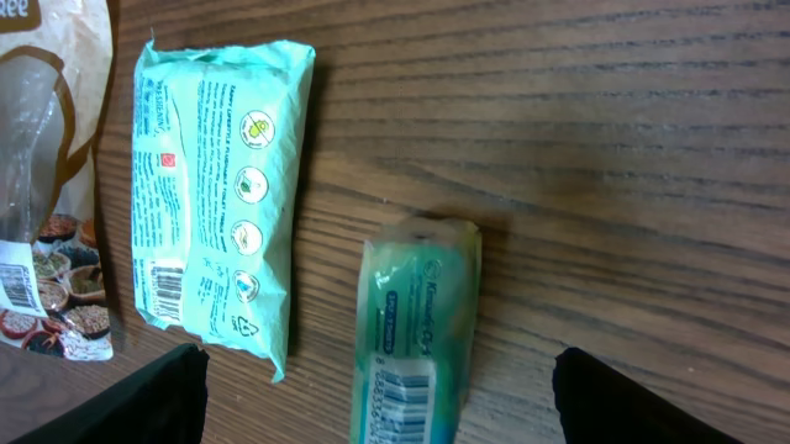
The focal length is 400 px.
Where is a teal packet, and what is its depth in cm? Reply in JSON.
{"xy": [220, 98], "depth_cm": 13.9}
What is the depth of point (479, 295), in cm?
13.7
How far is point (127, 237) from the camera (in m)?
0.20
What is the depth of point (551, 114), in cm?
12.3
